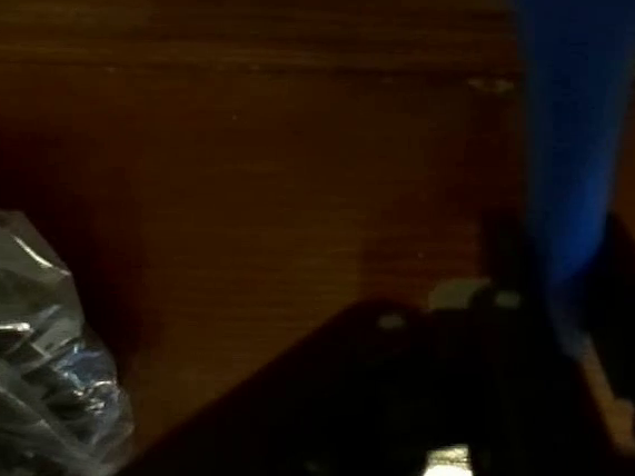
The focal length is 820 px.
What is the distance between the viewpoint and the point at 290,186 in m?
0.239

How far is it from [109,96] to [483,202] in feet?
0.356

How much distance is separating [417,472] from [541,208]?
54 mm

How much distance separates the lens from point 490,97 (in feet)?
0.695

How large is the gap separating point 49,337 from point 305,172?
0.270ft

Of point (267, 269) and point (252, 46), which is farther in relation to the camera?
point (267, 269)

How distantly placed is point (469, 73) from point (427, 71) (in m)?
0.011

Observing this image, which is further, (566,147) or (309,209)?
(309,209)

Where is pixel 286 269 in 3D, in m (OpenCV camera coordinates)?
(-0.009, 0.010, 0.263)

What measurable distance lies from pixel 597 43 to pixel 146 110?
132mm

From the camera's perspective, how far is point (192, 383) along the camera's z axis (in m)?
0.309

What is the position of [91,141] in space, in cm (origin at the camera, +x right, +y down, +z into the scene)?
(-6.3, -2.8, 23.7)

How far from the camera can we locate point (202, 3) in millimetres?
222

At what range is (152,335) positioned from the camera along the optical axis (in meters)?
0.292

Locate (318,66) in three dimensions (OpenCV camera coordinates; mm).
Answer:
(0, -45, 214)

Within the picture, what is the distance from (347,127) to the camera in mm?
223

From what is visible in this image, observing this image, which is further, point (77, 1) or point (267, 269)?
point (267, 269)

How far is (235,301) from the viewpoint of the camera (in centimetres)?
27.6

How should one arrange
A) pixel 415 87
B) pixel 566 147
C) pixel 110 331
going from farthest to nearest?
pixel 110 331
pixel 415 87
pixel 566 147

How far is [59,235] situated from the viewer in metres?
0.263

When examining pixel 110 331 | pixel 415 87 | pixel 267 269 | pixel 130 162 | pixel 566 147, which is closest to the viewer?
pixel 566 147

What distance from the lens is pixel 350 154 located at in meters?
0.229

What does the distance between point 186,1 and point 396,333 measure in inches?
5.49
